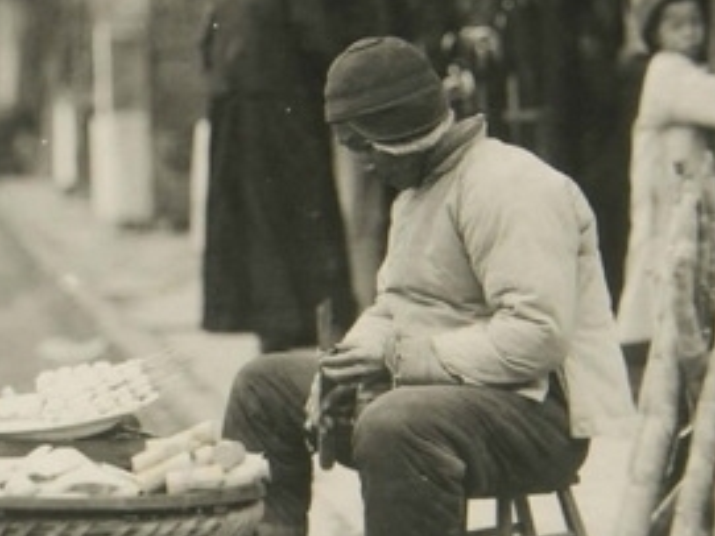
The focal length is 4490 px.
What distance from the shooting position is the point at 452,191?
32.8 feet

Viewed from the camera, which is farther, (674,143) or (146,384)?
(674,143)

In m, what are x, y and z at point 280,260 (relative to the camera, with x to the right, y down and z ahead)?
(-0.30, -0.03, 17.67)

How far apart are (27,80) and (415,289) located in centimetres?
5073

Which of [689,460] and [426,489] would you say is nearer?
[689,460]

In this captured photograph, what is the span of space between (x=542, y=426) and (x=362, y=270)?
403 inches

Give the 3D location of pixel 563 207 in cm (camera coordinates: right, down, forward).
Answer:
(45, -13, 985)

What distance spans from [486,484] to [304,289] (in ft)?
26.7

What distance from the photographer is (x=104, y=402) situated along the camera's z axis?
32.1ft

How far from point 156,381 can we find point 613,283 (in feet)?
28.6

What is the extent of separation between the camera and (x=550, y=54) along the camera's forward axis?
60.7ft

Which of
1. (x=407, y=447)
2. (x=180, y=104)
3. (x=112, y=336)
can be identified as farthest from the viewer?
(x=180, y=104)

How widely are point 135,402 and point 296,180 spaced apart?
797cm

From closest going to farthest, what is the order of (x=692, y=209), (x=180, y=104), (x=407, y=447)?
(x=692, y=209) < (x=407, y=447) < (x=180, y=104)

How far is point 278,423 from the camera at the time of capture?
34.4 feet

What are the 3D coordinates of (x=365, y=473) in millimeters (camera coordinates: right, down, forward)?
(17, 437, 9525)

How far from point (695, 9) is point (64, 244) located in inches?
701

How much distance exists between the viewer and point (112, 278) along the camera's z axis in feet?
92.3

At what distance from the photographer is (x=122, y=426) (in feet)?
32.8

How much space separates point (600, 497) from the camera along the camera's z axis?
530 inches

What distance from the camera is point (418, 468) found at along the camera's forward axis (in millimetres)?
9443

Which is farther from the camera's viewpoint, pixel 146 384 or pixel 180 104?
pixel 180 104

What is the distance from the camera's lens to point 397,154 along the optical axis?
9.99 meters
